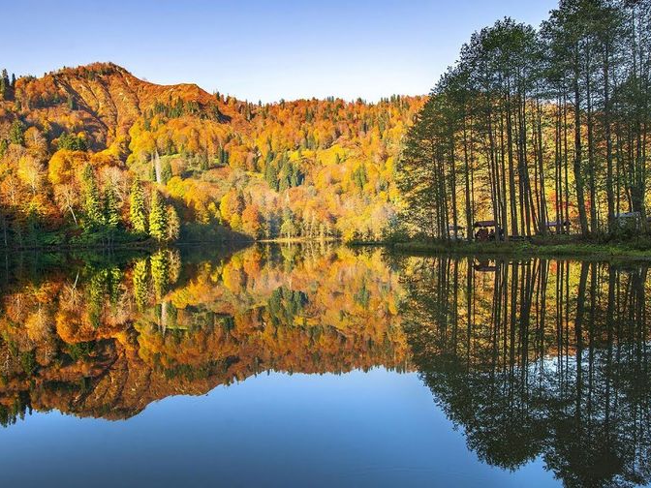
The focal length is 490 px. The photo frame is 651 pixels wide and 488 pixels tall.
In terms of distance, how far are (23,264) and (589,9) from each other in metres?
44.6

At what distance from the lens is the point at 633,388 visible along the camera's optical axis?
6.48 metres

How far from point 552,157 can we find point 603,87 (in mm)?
12056

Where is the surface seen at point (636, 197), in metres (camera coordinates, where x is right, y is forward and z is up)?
(18.23, 29.45, 2.75)

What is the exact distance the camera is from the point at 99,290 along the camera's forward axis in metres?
20.1

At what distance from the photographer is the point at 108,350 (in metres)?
9.92

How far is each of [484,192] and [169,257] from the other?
1317 inches

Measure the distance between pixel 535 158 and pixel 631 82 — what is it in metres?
9.02

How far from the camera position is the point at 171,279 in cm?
2589

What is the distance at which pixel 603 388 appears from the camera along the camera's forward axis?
6.52 m

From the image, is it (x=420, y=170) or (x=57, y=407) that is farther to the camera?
(x=420, y=170)

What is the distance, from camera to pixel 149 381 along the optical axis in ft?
26.1

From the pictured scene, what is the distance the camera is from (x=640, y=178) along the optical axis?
29.5 m

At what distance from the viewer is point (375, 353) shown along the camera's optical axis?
9.43m

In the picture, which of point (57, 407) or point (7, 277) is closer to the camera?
point (57, 407)

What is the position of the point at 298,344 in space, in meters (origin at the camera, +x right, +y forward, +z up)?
(-0.58, 10.59, -2.18)

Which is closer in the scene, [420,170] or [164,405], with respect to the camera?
[164,405]

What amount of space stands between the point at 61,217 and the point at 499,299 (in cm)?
7886

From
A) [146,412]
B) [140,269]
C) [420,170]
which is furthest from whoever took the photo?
[420,170]

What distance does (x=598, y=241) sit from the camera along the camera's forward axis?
28.6 meters

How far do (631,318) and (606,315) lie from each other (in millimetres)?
577

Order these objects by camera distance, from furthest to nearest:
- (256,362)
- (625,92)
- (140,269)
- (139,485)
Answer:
(140,269) → (625,92) → (256,362) → (139,485)

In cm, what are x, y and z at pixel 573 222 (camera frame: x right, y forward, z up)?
(2486, 5010, 218)
